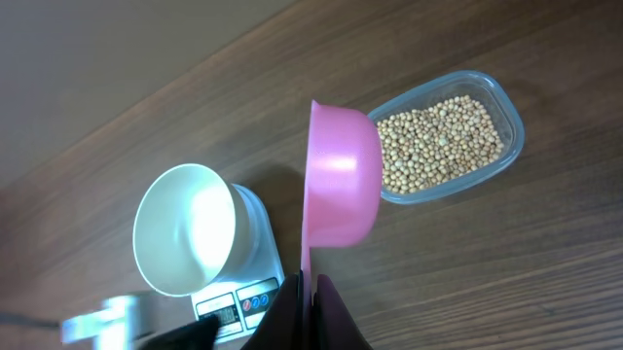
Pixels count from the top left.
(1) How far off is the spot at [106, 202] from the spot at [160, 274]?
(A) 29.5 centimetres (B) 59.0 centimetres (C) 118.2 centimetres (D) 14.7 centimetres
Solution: A
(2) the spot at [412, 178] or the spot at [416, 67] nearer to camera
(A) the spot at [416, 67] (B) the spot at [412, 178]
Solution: B
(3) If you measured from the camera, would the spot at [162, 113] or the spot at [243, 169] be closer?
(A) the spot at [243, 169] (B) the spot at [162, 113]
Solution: A
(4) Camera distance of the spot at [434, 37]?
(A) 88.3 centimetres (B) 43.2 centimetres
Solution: B
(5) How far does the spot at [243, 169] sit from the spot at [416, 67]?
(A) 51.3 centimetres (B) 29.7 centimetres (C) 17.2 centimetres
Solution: B
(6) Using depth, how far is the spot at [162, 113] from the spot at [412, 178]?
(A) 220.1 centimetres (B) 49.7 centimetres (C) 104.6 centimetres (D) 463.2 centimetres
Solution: B
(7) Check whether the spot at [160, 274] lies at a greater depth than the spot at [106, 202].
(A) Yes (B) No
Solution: B
